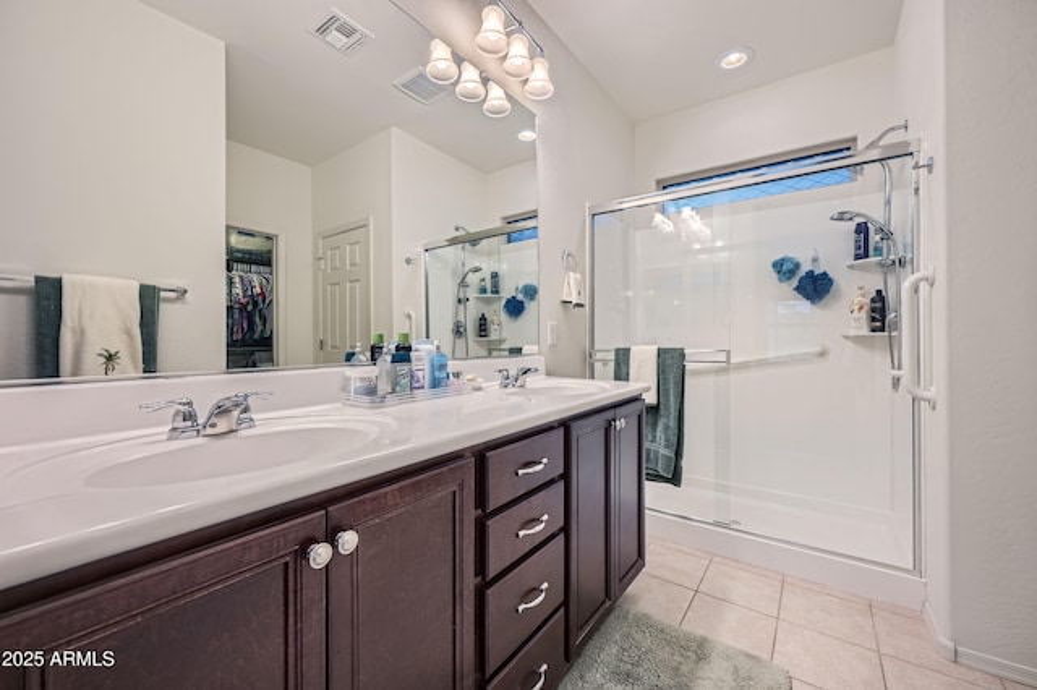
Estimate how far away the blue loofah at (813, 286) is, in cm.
232.2
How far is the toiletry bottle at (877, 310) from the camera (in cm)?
217.2
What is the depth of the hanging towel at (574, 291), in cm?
230.1
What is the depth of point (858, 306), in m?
2.21
